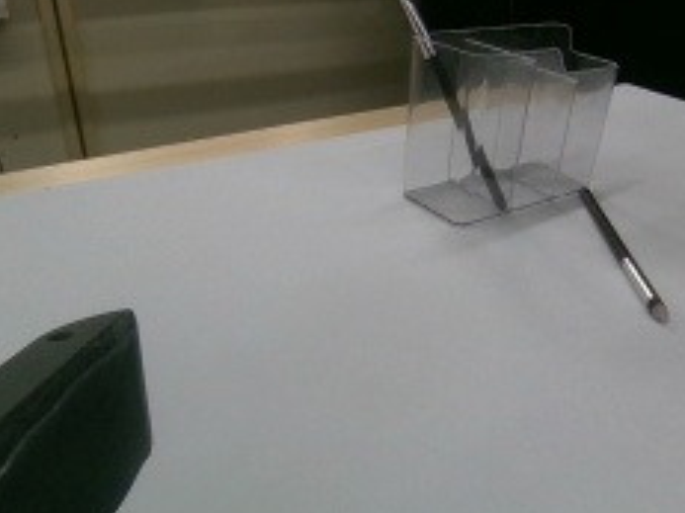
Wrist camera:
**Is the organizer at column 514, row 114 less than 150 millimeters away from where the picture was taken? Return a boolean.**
false

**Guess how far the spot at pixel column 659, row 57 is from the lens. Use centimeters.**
about 99.7 centimeters

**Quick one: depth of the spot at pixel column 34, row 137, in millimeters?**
about 1428 millimeters

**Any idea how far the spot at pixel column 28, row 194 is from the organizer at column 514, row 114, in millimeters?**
about 293 millimeters

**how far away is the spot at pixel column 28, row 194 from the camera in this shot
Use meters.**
about 0.403 meters

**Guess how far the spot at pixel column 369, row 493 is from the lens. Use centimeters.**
about 20.9 centimeters

